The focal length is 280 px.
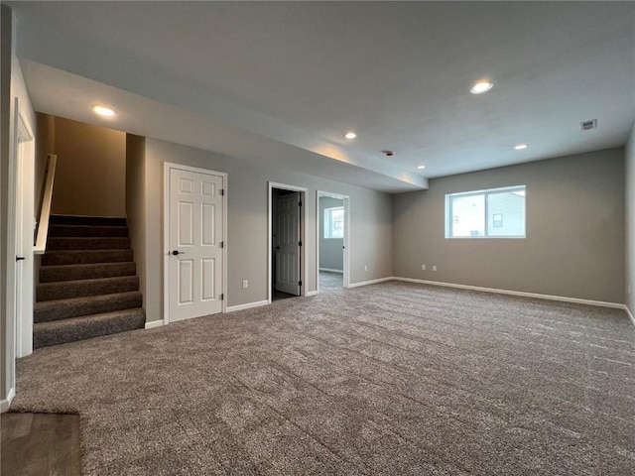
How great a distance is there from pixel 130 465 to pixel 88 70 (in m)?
2.78

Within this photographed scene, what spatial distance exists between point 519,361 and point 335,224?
7202 mm

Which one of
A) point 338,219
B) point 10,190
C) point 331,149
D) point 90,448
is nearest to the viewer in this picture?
point 90,448

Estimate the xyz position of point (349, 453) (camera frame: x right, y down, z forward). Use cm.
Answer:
(17, 115, 148)

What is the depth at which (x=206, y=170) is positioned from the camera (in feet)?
13.6

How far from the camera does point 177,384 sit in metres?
2.20

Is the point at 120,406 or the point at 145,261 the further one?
the point at 145,261

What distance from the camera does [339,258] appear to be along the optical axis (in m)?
9.27

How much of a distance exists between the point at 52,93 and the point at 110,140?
4.21m

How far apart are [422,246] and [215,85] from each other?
5.95 meters

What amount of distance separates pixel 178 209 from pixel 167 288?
3.55 ft

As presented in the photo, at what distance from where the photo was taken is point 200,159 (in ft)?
13.4

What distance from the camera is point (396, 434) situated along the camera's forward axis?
1627 millimetres

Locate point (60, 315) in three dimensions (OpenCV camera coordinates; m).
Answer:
(-2.98, 0.90, 3.21)

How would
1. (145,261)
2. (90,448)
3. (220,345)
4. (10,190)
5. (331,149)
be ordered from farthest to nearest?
1. (331,149)
2. (145,261)
3. (220,345)
4. (10,190)
5. (90,448)

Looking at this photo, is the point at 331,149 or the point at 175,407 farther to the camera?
the point at 331,149

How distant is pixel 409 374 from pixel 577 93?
3.29 metres

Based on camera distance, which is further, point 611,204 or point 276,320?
point 611,204

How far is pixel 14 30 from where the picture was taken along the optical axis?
73.9 inches

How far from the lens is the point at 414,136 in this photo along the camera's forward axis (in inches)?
159

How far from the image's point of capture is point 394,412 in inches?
72.5

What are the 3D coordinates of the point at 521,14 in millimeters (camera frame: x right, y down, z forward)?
(1359, -1491, 1845)

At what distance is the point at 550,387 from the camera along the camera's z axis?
2170 millimetres
